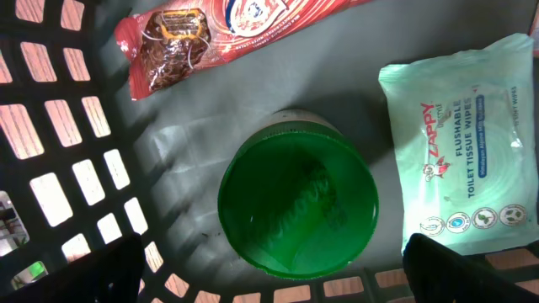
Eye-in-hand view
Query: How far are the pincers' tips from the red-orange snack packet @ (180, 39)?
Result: 0.131 meters
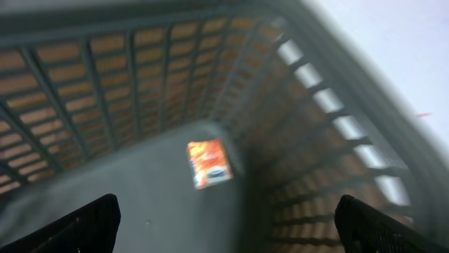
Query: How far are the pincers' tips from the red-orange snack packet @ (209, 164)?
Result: 0.271 meters
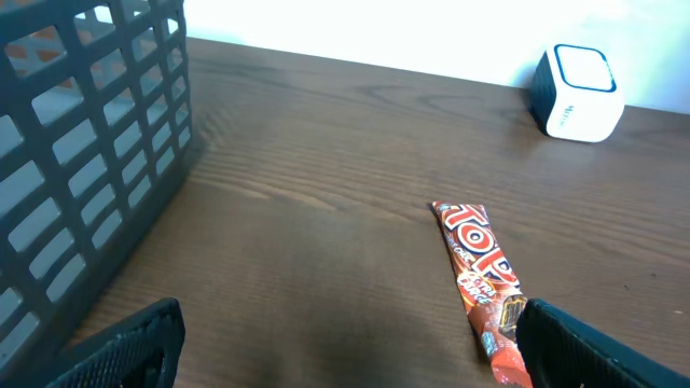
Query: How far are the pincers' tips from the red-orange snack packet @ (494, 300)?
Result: 0.188 meters
